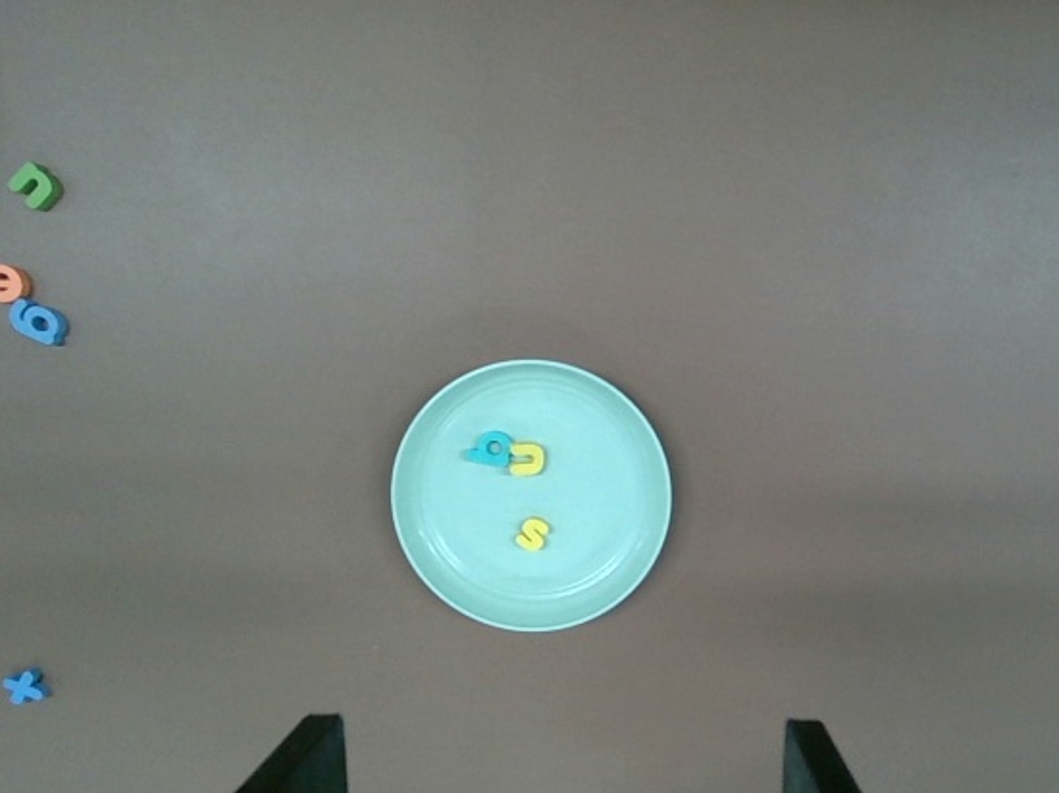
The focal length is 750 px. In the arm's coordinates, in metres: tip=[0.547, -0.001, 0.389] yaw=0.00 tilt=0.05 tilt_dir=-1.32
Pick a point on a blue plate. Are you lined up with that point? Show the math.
Blue plate: pixel (601, 491)
Where the gripper would land: (594, 460)
Error right in the image ≈ 0.006 m
Error up in the image ≈ -0.024 m
Image right, in the arm's axes = (cos(yaw), sin(yaw)) = (cos(0.00), sin(0.00)) = (1.000, 0.000)
Image up, in the arm's axes = (-sin(yaw), cos(yaw)) = (0.000, 1.000)
Move = error right × image right + error up × image up = 0.006 × (1.000, 0.000) + (-0.024) × (0.000, 1.000) = (0.006, -0.024) m
New position = tip + move = (0.547, -0.001) + (0.006, -0.024) = (0.553, -0.025) m
Distance to move = √(0.006² + (-0.024)²) = 0.025 m
Lined up (within 0.02 m)? 0.025 ≥ 0.02, so no
